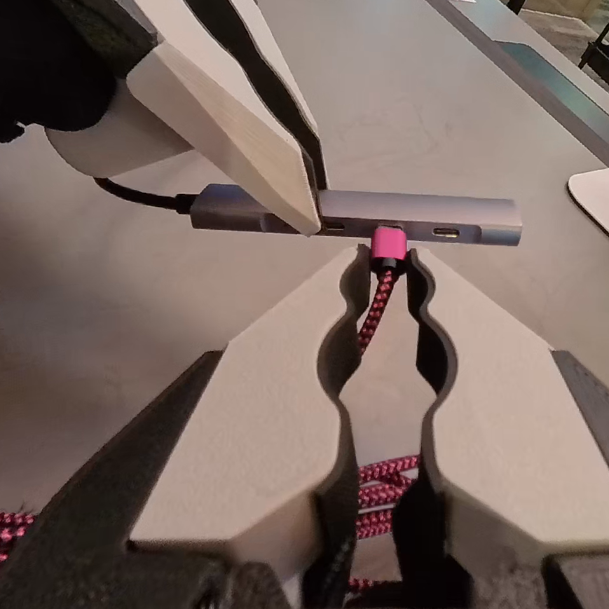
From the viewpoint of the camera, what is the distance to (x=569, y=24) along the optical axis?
3540 mm

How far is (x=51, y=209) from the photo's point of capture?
0.23 m

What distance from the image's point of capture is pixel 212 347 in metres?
0.21

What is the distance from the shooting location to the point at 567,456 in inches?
2.71

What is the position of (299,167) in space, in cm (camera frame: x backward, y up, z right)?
(-15.1, 4.0, 0.0)

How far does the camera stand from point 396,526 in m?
0.17

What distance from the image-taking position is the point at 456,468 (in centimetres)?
7.0

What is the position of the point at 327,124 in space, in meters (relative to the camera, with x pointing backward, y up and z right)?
(-0.332, 0.117, 0.017)

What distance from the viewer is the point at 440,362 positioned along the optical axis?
98mm

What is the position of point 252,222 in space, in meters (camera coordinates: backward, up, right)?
(-0.165, 0.026, -0.015)

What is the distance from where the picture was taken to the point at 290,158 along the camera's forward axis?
0.486 feet

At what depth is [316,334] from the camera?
0.322 ft
